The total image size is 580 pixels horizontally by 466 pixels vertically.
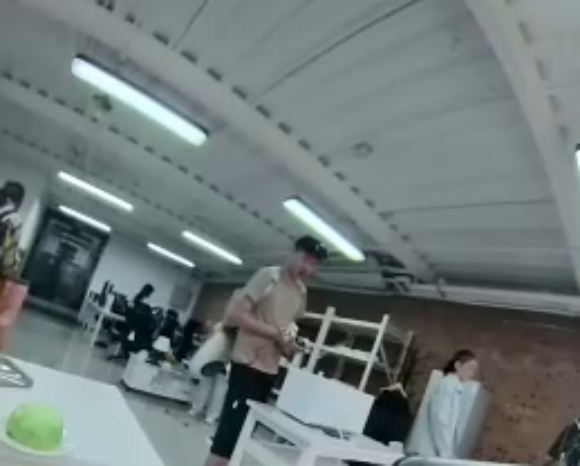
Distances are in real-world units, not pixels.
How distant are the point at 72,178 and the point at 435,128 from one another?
505.3cm

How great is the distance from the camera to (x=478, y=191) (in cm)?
285.6

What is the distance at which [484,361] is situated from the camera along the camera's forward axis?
3.321 metres

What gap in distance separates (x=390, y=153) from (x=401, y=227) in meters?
1.244

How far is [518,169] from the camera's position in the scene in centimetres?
241.8

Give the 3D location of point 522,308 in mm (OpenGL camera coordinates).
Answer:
(2571, -675, -3274)

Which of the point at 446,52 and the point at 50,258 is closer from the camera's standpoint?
the point at 446,52

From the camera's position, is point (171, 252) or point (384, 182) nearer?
point (384, 182)

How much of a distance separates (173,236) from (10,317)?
4.086 metres

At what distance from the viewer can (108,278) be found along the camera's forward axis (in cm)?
578.8

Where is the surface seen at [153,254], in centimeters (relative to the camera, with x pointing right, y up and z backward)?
(-253.6, -31.1, -614.9)

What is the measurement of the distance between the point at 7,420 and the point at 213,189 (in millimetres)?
4548

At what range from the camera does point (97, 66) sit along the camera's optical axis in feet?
8.089

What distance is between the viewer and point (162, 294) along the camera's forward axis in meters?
6.068

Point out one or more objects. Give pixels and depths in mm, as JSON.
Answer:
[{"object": "vegetable", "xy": [34, 429], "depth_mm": 420}]

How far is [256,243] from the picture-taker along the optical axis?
6136mm

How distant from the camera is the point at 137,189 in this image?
5710 millimetres

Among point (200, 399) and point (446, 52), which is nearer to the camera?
point (446, 52)
